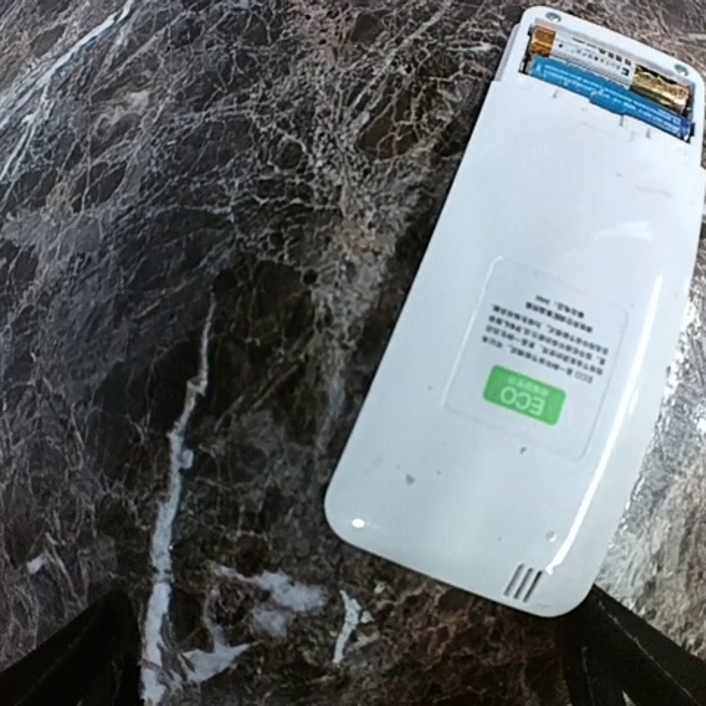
the blue battery alignment move from the gripper axis: 0.057 m to the right, 0.104 m up
fingertips to the blue battery along approach axis: 0.048 m
